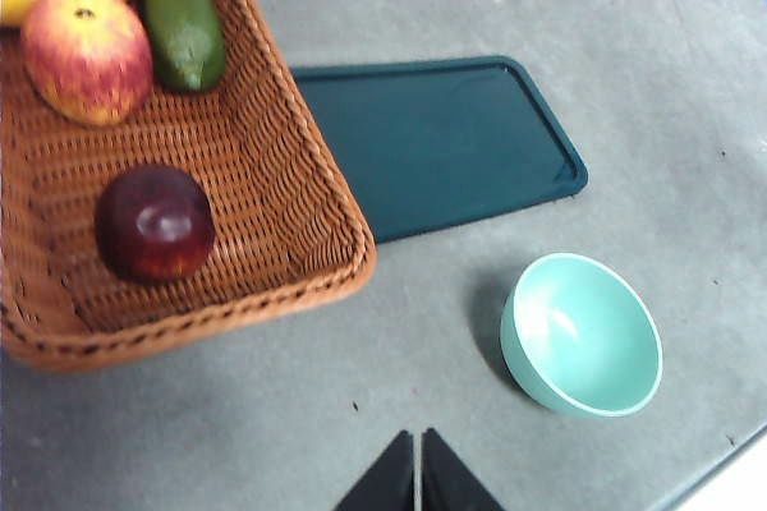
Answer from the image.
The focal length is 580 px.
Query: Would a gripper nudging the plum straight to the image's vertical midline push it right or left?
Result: Right.
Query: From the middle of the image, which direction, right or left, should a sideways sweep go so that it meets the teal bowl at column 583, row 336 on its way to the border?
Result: Right.
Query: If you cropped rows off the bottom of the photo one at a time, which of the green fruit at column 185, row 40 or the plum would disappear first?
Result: The plum.
